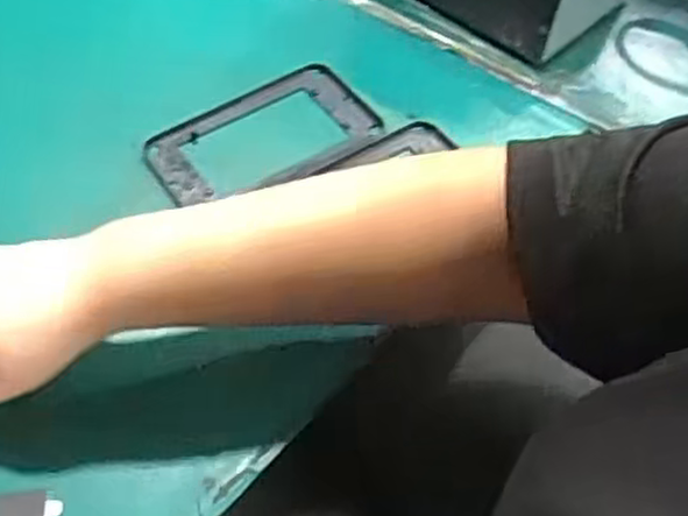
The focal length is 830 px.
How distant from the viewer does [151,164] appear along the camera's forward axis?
0.58m

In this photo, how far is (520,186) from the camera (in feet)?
1.36

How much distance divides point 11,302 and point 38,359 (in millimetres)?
33

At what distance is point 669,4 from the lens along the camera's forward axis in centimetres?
70.5

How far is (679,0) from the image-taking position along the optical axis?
707mm

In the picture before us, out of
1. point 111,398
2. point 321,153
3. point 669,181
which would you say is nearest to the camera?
point 669,181

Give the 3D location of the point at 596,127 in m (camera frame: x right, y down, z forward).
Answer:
(0.177, -0.093, 0.619)

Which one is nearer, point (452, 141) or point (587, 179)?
point (587, 179)

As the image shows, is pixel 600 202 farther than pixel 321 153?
No

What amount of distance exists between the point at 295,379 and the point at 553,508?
17.9 cm

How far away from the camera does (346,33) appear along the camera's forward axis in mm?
681

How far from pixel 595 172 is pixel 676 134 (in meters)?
0.04

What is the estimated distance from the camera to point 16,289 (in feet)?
1.36

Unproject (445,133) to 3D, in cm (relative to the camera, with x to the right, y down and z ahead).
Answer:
(6.9, -8.8, 59.6)

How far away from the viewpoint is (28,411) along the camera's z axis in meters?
0.46

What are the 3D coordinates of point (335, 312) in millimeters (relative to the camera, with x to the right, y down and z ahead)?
(-5, 28, 439)

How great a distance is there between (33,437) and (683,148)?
1.175 feet

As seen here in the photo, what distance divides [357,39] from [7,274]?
0.36 metres

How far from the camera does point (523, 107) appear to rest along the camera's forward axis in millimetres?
623

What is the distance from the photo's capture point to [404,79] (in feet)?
2.10

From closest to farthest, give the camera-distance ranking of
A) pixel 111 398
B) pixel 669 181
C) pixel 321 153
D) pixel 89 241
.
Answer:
pixel 669 181, pixel 89 241, pixel 111 398, pixel 321 153

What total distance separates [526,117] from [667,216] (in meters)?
0.25

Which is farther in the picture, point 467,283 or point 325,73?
point 325,73
